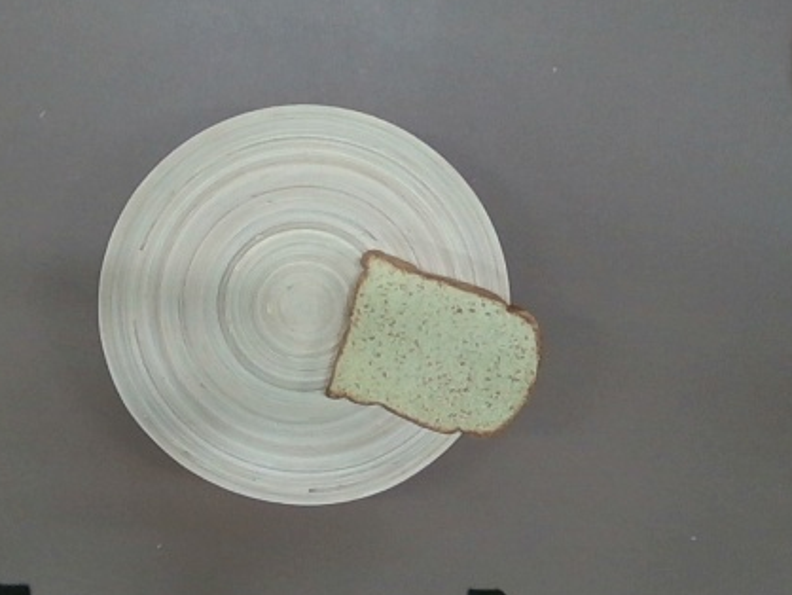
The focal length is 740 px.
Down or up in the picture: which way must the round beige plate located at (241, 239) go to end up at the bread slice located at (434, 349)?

Down

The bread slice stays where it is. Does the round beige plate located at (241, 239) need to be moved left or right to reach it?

Right

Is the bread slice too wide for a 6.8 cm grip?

Yes

